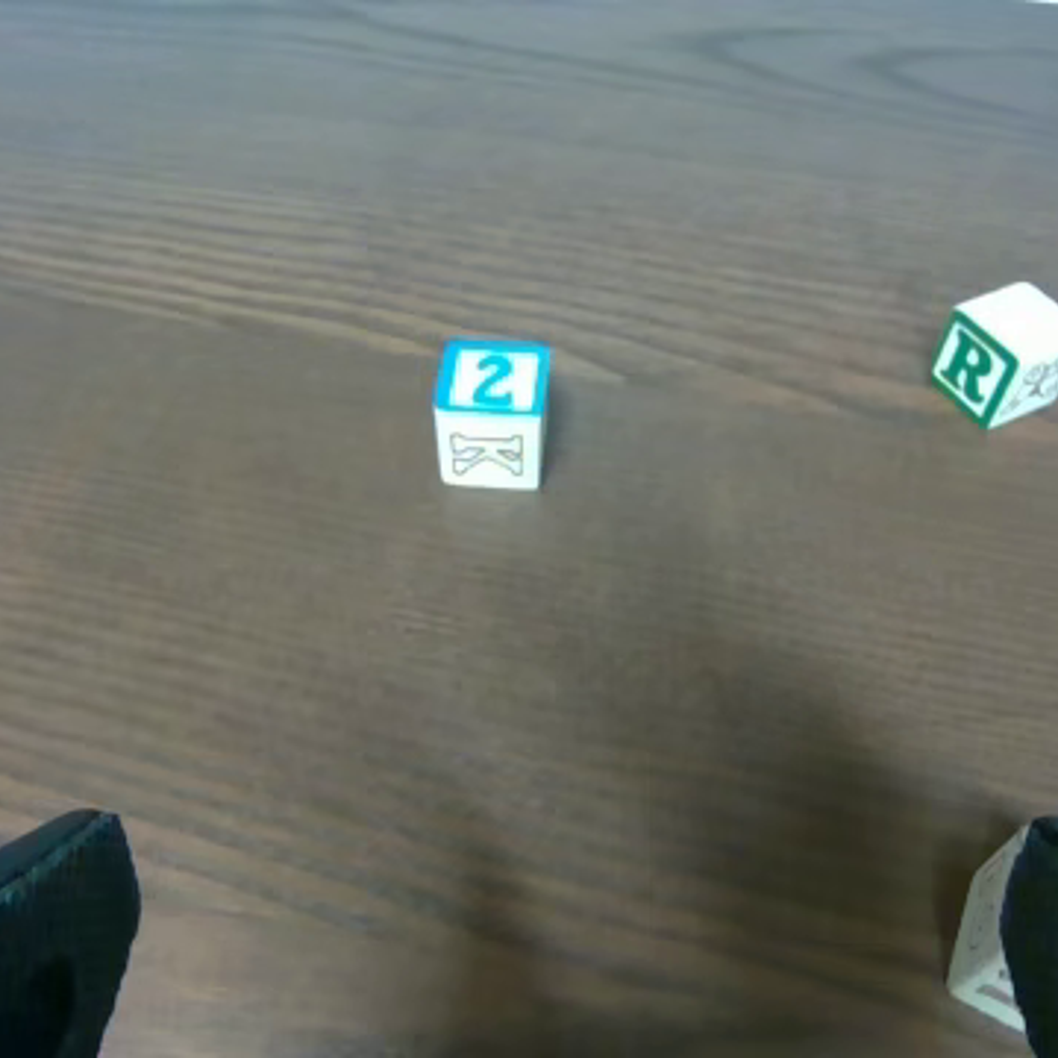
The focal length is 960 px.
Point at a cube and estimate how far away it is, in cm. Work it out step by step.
Location: (492, 371)
Endpoints: (485, 487), (495, 338)
Size in the image = √((495 - 485)² + (487 - 338)²) = 149 px
True size ≈ 4.2 cm
Distance from the camera = focal length × true size / size in the image = 960 × 4.2 / 149 = 27.1 cm
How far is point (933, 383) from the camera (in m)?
0.32
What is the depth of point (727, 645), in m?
0.25
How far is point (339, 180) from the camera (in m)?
0.38
